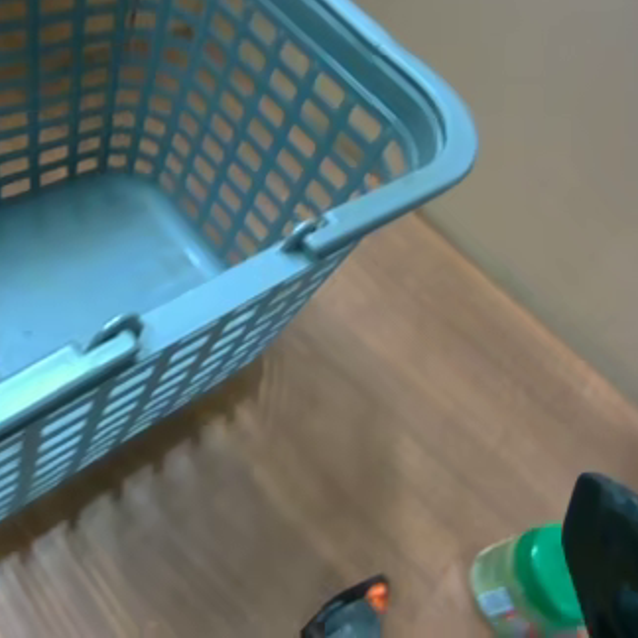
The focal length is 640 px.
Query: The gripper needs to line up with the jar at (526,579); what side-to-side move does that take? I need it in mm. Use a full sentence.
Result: For the fingers to line up with the jar at (526,579), the hand should shift 194 mm right.
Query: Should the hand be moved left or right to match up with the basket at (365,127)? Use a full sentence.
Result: To bring the tool in line with the basket at (365,127), nudge it right.
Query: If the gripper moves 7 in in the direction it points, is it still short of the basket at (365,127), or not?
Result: Yes.
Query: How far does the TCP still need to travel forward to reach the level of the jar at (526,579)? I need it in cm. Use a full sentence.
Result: Measured along the approach axis, the fingertips are short of the jar at (526,579) by 23.4 cm.
